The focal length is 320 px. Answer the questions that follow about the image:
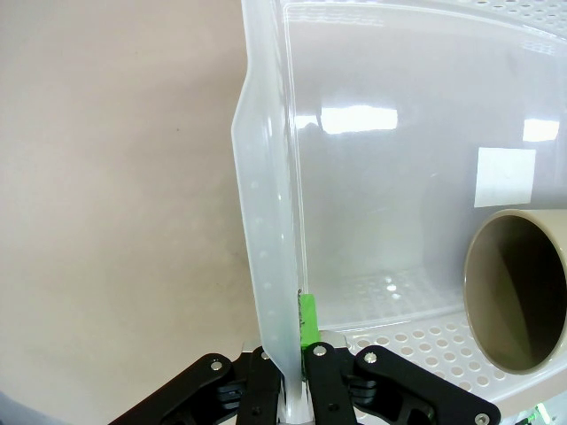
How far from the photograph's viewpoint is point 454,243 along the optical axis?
0.569 ft

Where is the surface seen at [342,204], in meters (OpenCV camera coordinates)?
(0.031, -0.006, 0.164)

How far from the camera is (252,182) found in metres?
0.077

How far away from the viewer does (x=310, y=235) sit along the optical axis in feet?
0.563

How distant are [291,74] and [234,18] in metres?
0.046

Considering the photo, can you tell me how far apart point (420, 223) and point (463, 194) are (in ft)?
0.103

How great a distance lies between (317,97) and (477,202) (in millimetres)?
111

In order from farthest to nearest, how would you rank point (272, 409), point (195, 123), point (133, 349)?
1. point (133, 349)
2. point (195, 123)
3. point (272, 409)

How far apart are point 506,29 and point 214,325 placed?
26.4cm

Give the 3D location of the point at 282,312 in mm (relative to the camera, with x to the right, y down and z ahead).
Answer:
(0, 28, 90)

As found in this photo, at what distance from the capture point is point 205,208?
17.9 centimetres

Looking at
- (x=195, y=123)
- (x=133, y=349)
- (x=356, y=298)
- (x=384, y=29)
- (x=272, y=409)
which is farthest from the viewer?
(x=133, y=349)

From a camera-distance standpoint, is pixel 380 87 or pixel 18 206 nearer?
pixel 380 87

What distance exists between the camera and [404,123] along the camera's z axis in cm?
15.1

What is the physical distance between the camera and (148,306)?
0.203m

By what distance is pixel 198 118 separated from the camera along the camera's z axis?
16.3 cm

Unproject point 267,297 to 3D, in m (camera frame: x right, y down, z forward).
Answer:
(-0.004, 0.023, 0.088)

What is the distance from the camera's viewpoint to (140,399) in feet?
0.786

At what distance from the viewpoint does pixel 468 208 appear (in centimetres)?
16.6

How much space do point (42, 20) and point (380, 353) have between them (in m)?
0.265

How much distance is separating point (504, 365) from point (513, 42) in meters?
0.187

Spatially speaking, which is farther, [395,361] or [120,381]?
[120,381]

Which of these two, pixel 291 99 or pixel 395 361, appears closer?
pixel 395 361
